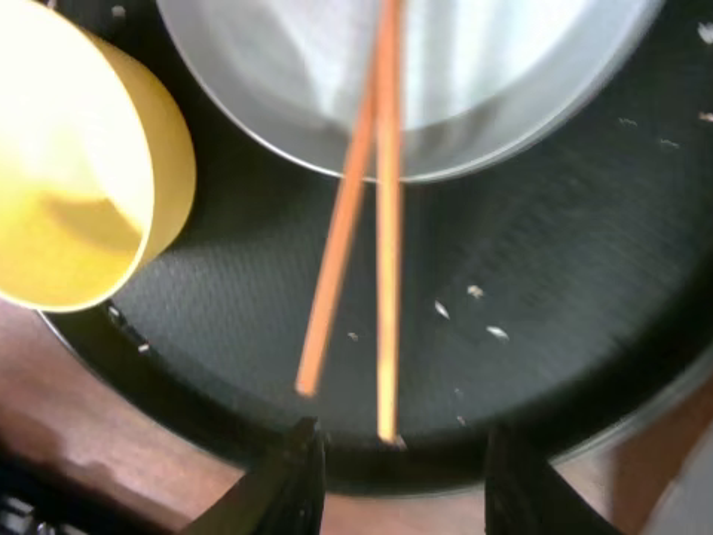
Q: Depth reading at the spot at pixel (430, 507)? Use cm. Leave out the unit.
A: 24.7
Q: Quick one: the spot at pixel (626, 336) nearer the lens than the spot at pixel (318, 344)? True or false?
A: true
Q: how much behind the spot at pixel (632, 156) is the spot at pixel (278, 294)
Use cm. Leave out the unit.
A: 6.3
Q: does the camera sit more than 14 cm from the spot at pixel (125, 232)
True or false?
A: true
